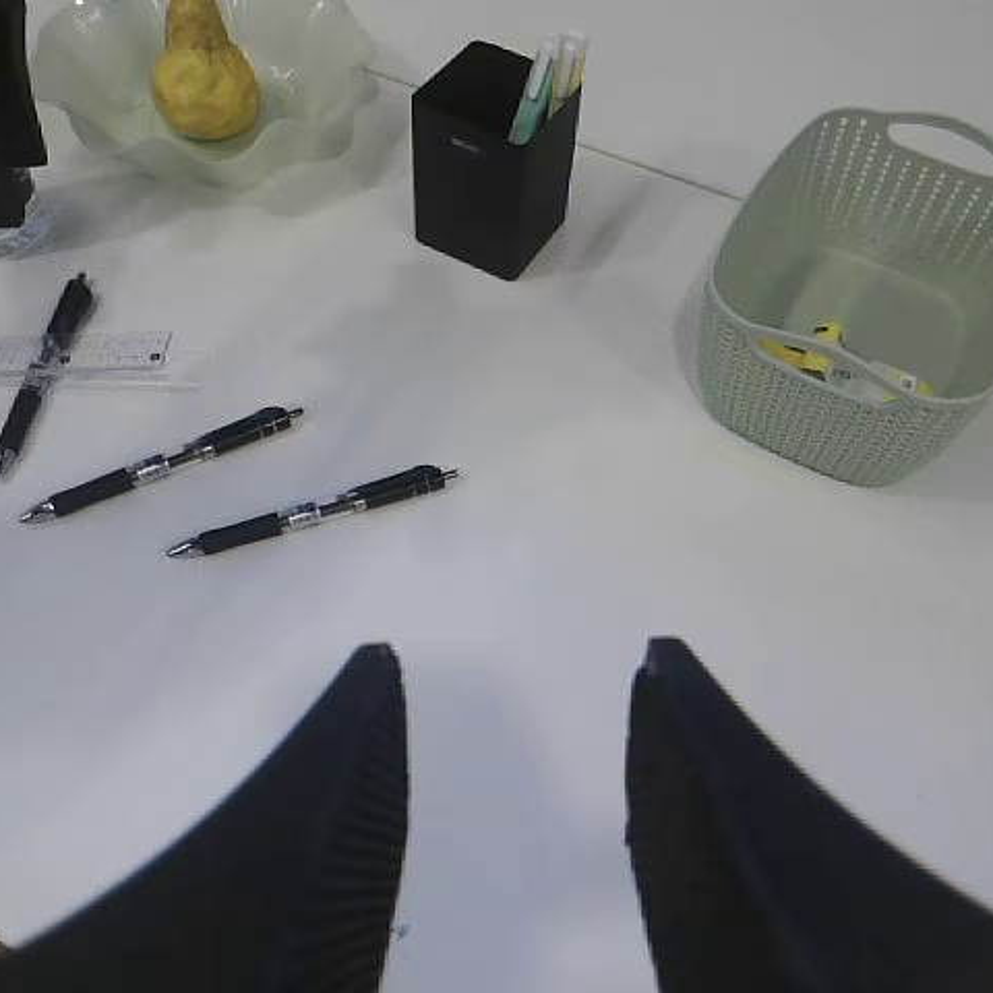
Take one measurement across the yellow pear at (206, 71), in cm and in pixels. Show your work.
Actual size ≈ 6.1 cm
Edges: (156, 71), (253, 71)
Apparent size = 253 - 156 = 97 px
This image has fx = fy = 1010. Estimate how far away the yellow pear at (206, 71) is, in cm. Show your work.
Depth = focal length × actual size / apparent size = 1010 × 6.1 / 97 = 63.5 cm
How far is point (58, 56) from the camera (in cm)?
66.9
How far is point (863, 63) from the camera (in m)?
0.79
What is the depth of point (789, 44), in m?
0.80
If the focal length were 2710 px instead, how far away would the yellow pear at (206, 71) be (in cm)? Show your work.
Depth = focal length × actual size / apparent size = 2710 × 6.1 / 97 = 170.4 cm
